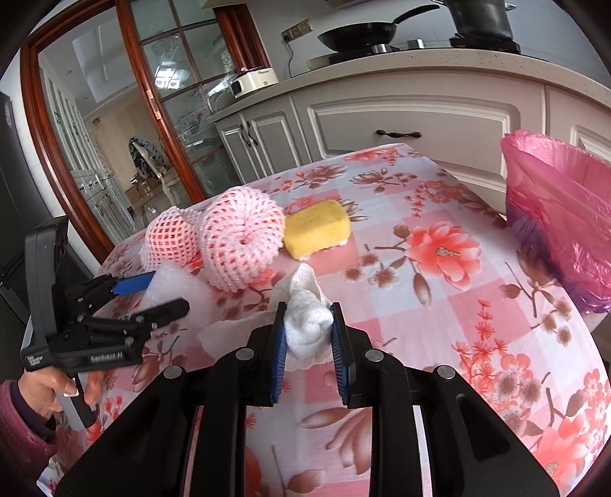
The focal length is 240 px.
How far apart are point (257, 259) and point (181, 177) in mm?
1446

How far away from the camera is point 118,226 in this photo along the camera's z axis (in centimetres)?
177.2

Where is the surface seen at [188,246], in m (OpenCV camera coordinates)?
(-0.154, -0.008, 0.277)

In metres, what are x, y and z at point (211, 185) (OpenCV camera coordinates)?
(-0.683, -0.476, 1.537)

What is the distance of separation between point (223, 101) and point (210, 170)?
525mm

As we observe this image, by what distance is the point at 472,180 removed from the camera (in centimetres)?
44.1

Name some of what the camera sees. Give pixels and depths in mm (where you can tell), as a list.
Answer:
- foam block (168, 283): 204 mm
- nets (241, 241)
- pink trash bag (565, 214)
- yellow sponge (317, 228): 222 mm
- white tissue wad (306, 333): 102 mm

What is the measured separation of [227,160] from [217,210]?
1.57m

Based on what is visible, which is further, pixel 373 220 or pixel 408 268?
pixel 373 220

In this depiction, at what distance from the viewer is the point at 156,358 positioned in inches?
7.43

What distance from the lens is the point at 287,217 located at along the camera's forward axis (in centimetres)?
24.2

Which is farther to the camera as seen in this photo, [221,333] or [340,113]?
[340,113]

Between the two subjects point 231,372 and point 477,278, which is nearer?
point 231,372

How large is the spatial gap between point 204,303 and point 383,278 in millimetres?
175

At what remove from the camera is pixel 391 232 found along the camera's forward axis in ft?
0.76

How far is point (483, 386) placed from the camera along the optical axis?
3.85 inches

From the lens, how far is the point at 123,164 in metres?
3.86

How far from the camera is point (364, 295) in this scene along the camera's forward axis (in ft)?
0.60
